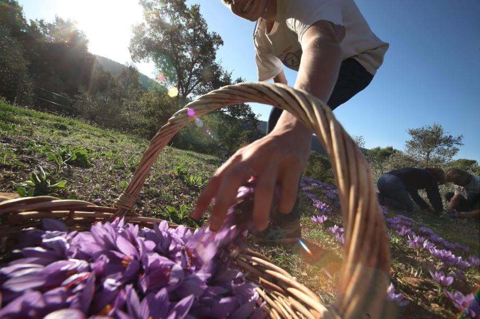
How much is the distance from the crouching person in field at [409, 187] to the hiking boot at [280, 234]?
A. 11 ft B. 5 ft

A

I want to know how far the dark trousers at [339, 97] is from the camera. A rough figure will do.

4 ft

For my depth test, please say which of the crouching person in field at [409, 187] and the hiking boot is the farther object.
A. the crouching person in field B. the hiking boot

A

In this image, is the hiking boot narrower than 0.23 ft?
A. Yes B. No

B

